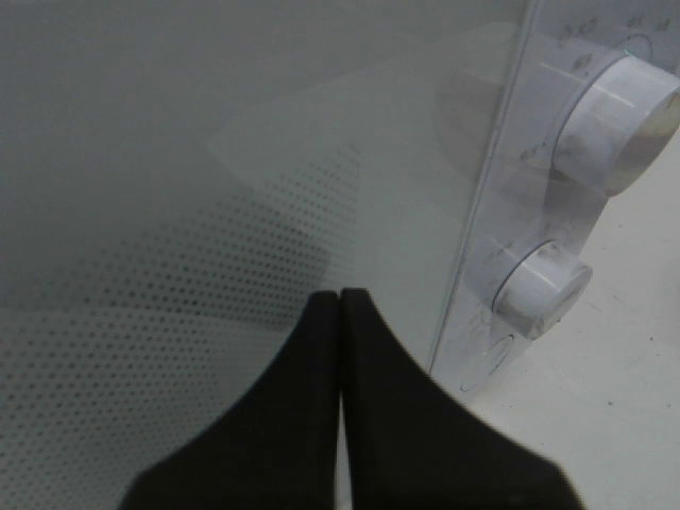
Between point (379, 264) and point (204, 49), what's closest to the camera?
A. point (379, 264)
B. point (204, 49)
B.
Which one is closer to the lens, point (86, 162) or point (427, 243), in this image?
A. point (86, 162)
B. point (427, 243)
A.
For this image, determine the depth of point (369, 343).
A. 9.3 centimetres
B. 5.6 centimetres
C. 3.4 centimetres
A.
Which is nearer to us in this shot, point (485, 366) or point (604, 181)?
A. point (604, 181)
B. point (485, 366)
A.
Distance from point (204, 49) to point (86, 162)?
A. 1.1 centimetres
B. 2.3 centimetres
B.
